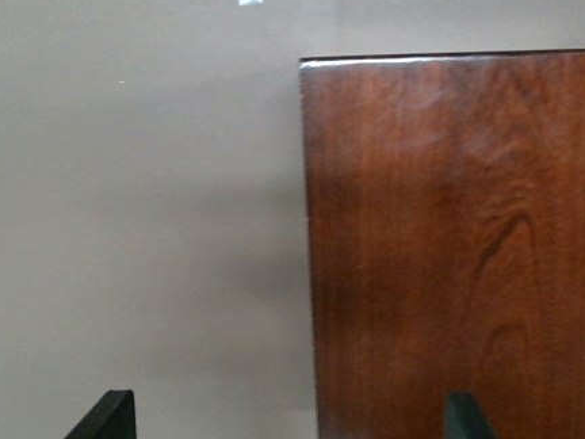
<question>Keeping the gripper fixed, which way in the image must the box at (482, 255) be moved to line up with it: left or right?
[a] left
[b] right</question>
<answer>[a]</answer>
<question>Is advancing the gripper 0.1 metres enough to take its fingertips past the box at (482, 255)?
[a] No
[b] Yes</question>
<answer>[a]</answer>
